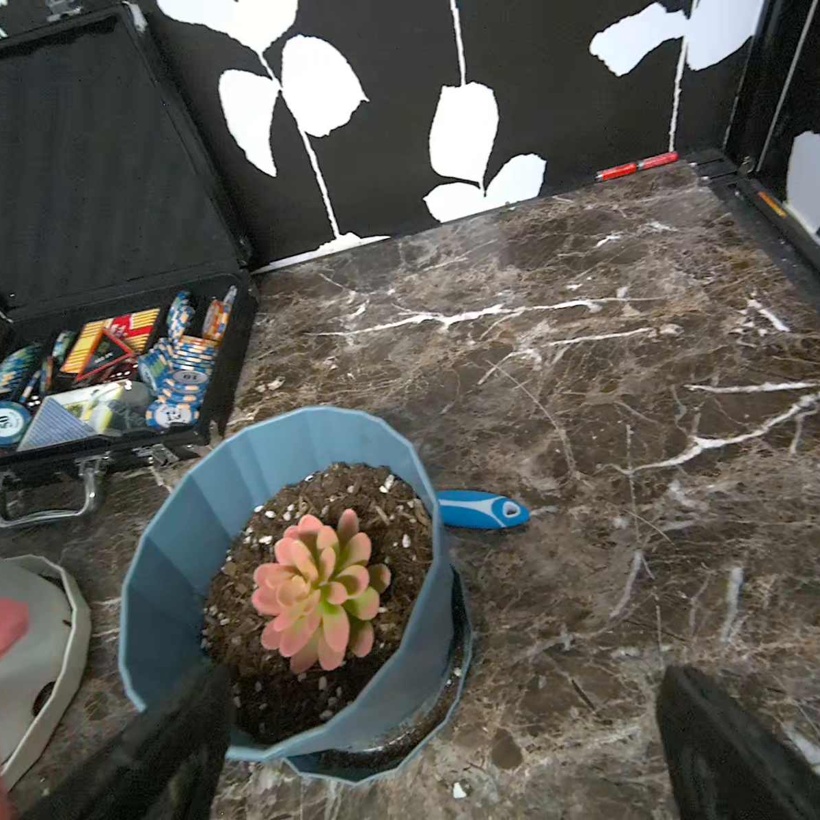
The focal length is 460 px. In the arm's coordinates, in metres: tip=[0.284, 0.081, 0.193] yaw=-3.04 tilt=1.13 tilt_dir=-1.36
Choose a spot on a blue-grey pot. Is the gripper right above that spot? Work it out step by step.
Blue-grey pot: pixel (164, 582)
Where the gripper would land: (523, 754)
Error right in the picture ≈ -0.145 m
Error up in the picture ≈ 0.054 m
Picture right, in the arm's axes = (cos(yaw), sin(yaw)) = (cos(-3.04), sin(-3.04)) = (-0.995, -0.101)
Picture up, in the arm's axes = (-sin(yaw), cos(yaw)) = (0.101, -0.995)
Move = error right * picture right + error up * picture up = -0.145 * (-0.995, -0.101) + 0.054 * (0.101, -0.995) = (0.150, -0.039) m
New position = tip + move = (0.284, 0.081) + (0.150, -0.039) = (0.434, 0.042) m
Length of the move = sqrt(0.150^2 + (-0.039)^2) = 0.155 m
Lined up (within 0.02 m)? 0.155 >= 0.02, so no
